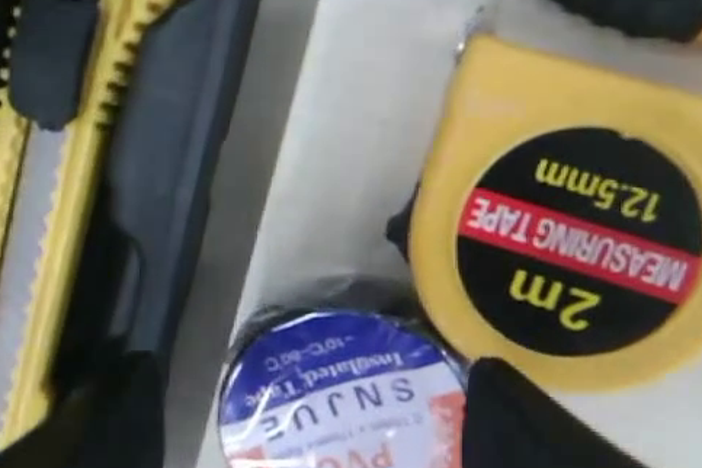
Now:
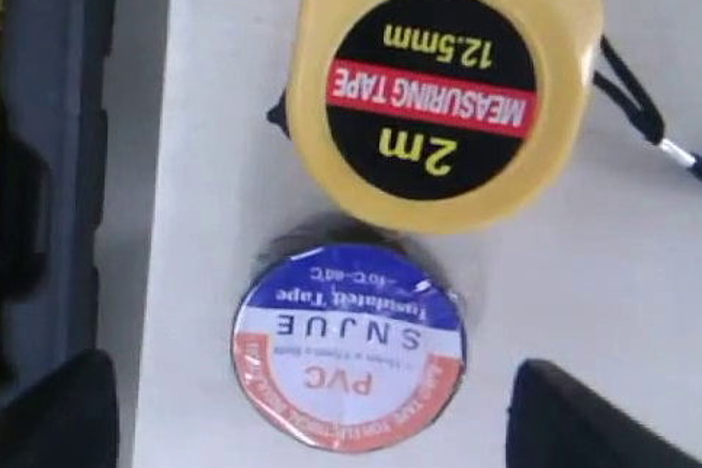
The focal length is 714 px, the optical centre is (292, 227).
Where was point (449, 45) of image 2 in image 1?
[610, 191]
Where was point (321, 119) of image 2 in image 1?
[450, 249]
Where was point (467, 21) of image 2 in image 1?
[635, 167]
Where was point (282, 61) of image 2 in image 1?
[405, 170]
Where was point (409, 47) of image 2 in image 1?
[563, 186]
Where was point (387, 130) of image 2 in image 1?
[522, 271]
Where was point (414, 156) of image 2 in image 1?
[549, 304]
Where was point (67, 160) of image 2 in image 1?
[167, 256]
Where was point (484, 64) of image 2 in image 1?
[647, 218]
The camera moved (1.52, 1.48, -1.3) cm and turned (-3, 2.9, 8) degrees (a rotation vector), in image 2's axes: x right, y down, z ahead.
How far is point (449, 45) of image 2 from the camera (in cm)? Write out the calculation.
Same point in image 1: (610, 191)
Lens distortion: small
Without the rotation = (610, 191) rotated by (3, -2.9, -8) degrees = (559, 114)
Shift in x = 559 − 449 = 110 px
Pixels from centre = 559 − 292 = 267 px
Depth = (focal length × move right − pixels from centre × move ahead) / shift = (714 × 1.52 − 267 × (-1.3)) / 110 = (1085.28 − (-347.1)) / 110 = 1432.38 / 110 = 13.0 cm
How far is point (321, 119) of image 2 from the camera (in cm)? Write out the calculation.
Same point in image 1: (450, 249)
Lens distortion: small
Without the rotation = (450, 249) rotated by (3, -2.9, -8) degrees = (412, 192)
Shift in x = 412 − 321 = 91 px
Pixels from centre = 412 − 292 = 120 px
Depth = (focal length × move right − pixels from centre × move ahead) / shift = (714 × 1.52 − 120 × (-1.3)) / 91 = (1085.28 − (-156)) / 91 = 1241.28 / 91 = 13.6 cm
